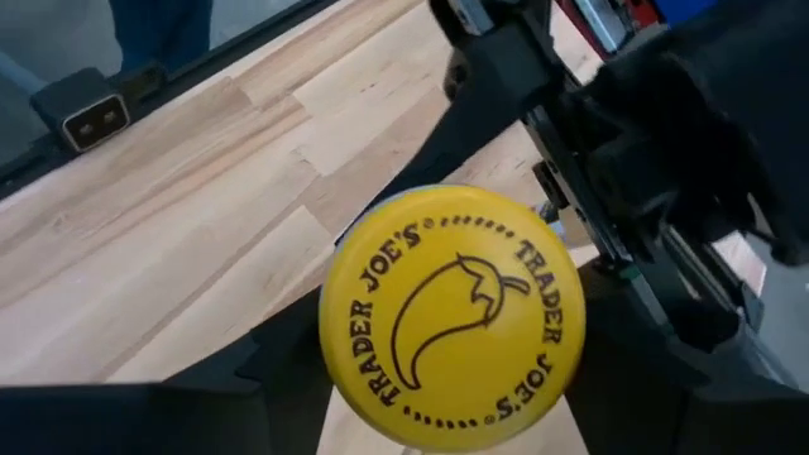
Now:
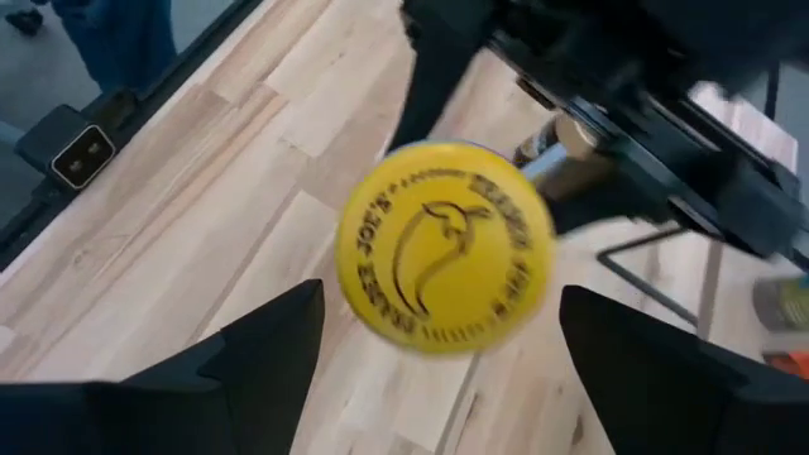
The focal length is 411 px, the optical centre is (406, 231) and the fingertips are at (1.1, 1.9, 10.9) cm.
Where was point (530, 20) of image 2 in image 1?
[579, 113]
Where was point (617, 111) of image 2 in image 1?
[634, 232]
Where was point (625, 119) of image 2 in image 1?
[638, 242]
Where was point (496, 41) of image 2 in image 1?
[533, 116]
